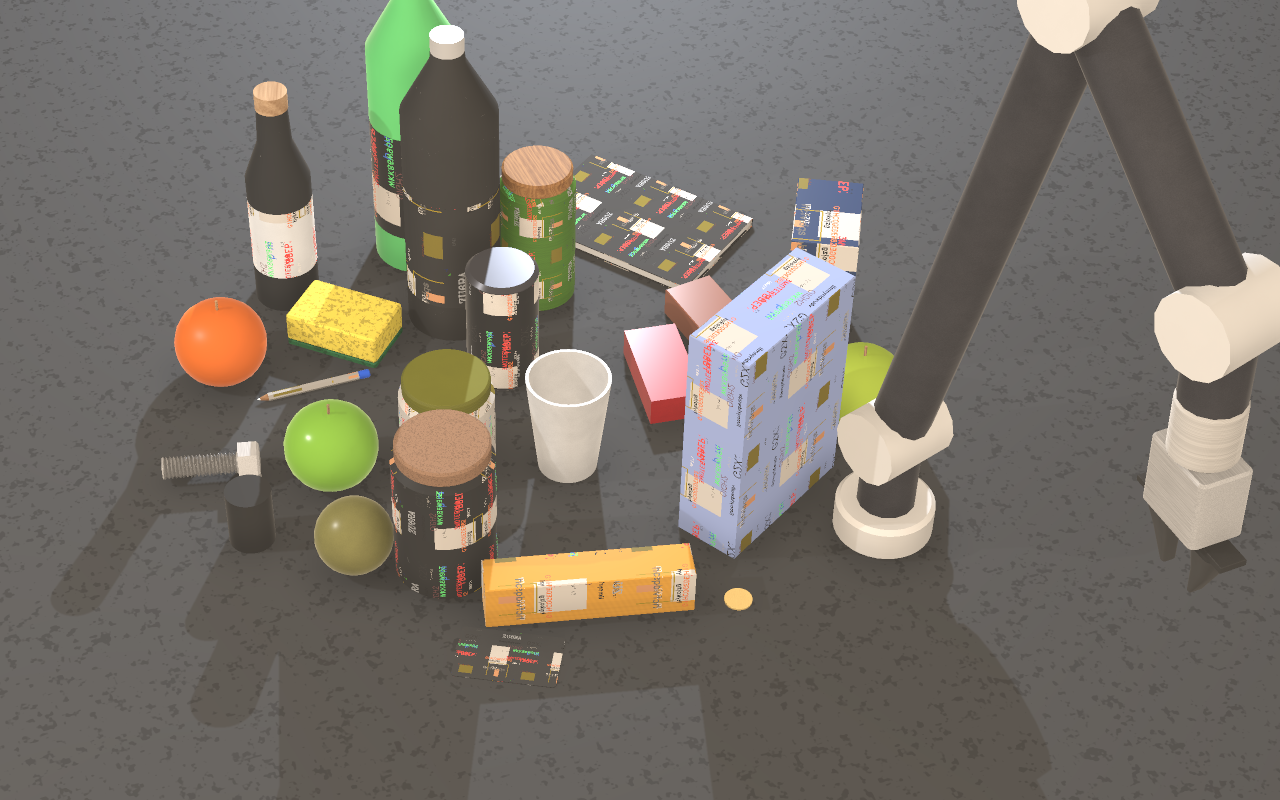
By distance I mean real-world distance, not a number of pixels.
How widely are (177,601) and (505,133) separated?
71.1cm

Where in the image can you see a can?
(503, 313)

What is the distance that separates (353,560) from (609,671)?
0.231 meters

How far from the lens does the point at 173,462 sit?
2051 millimetres

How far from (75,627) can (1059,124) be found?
89.2 centimetres

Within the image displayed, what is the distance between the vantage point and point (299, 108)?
8.142 ft

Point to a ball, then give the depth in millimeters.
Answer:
(354,535), 1943 millimeters

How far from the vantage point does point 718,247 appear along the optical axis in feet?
7.590

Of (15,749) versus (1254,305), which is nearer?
(1254,305)

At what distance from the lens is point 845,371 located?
2.095 metres

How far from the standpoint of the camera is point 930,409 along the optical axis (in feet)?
6.275

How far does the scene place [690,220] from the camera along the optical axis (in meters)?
2.344

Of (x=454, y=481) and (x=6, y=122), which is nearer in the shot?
(x=454, y=481)

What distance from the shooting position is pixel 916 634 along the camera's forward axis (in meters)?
1.957

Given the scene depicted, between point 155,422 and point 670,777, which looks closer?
point 670,777

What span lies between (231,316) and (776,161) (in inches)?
24.55

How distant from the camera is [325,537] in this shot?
1950 millimetres

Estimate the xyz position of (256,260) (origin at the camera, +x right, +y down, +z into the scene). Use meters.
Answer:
(-0.359, -0.131, 2.213)

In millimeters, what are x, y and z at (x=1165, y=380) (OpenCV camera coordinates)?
(490, -18, 2202)
